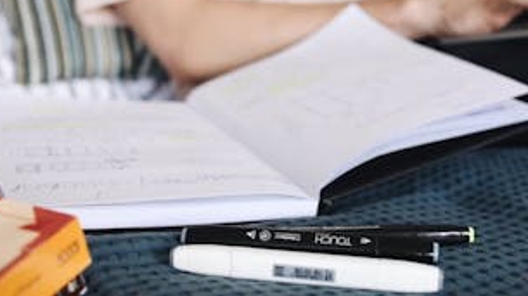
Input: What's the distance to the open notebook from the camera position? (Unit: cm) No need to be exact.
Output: Approx. 85 cm
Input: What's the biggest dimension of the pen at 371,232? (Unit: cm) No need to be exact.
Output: Approx. 16 cm
